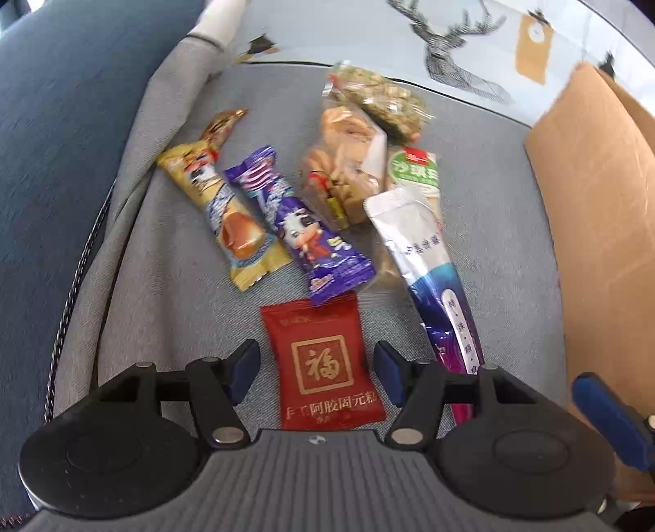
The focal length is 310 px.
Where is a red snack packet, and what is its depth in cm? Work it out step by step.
Position in the image: (326, 386)
Edges: (279, 372), (365, 356)
Size in pixels = √((365 - 279)² + (372 - 356)²) = 87 px
True size ≈ 4.6 cm
Depth = focal length × true size / size in pixels = 310 × 4.6 / 87 = 16.4 cm
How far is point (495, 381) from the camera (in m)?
0.079
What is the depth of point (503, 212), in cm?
21.7
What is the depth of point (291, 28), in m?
0.297
